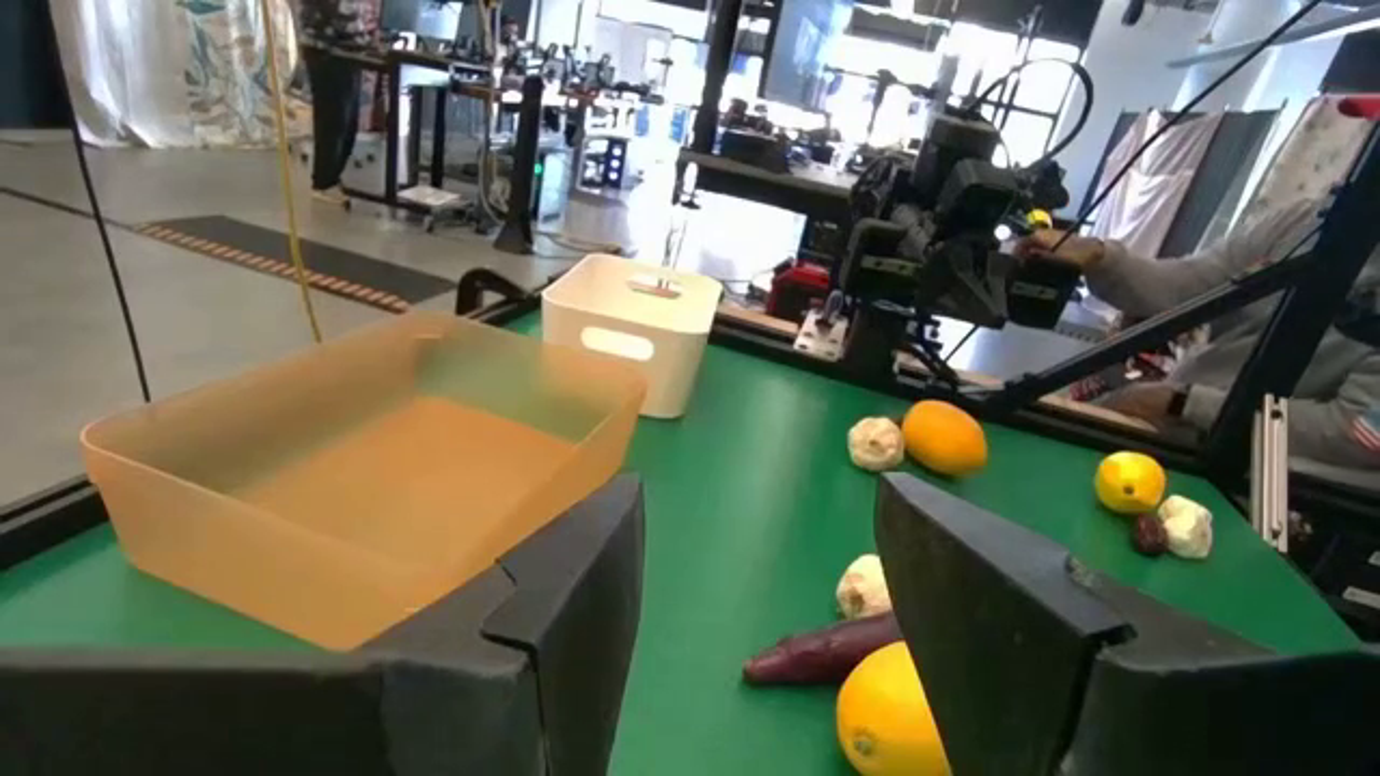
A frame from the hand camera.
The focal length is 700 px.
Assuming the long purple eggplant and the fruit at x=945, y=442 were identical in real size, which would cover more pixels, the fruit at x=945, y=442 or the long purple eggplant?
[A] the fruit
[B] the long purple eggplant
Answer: [B] the long purple eggplant
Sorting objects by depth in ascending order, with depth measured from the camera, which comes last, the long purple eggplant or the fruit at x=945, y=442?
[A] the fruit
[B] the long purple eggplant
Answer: [A] the fruit
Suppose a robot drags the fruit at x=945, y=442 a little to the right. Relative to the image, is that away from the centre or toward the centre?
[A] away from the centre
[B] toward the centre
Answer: [A] away from the centre
